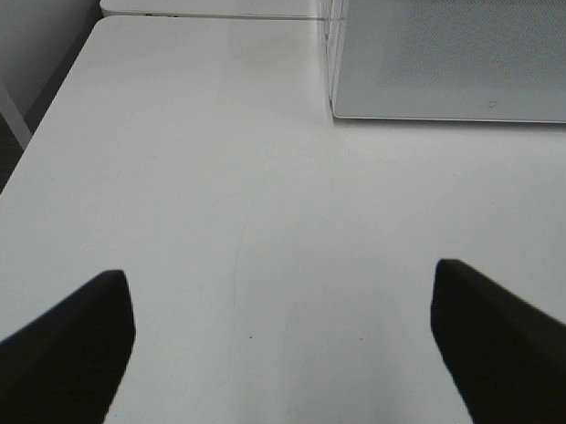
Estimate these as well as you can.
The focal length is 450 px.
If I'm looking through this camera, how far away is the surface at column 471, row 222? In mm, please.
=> roughly 454 millimeters
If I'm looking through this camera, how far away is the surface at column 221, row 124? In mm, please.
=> roughly 546 millimeters
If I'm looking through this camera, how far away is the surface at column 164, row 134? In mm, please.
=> roughly 534 millimeters
